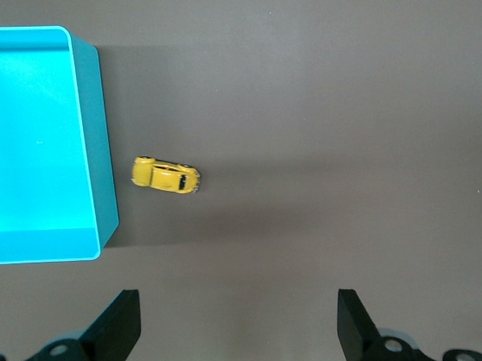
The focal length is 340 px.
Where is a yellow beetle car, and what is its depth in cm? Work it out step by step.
Location: (180, 178)
Endpoints: (132, 169), (200, 182)
Size in pixels = √((200 - 132)² + (182 - 169)²) = 69 px
Physical size ≈ 11.0 cm
Distance from the camera = focal length × physical size / size in pixels = 340 × 11.0 / 69 = 54.2 cm
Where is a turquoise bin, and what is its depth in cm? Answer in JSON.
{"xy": [49, 199], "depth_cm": 56.8}
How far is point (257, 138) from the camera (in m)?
0.556
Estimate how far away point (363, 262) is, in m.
0.614
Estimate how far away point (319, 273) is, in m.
0.615
